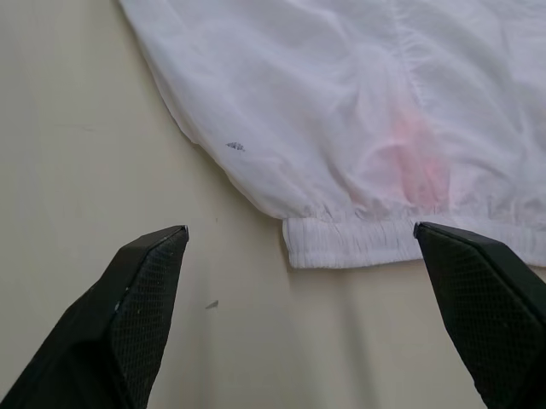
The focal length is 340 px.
Check whether the camera can see a pinkish stain. True or false?
Answer: true
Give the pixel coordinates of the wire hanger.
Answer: I'd need a view that shows the wire hanger, and this one doesn't.
Find the waistband and give the pixel.
Answer: x=358, y=244
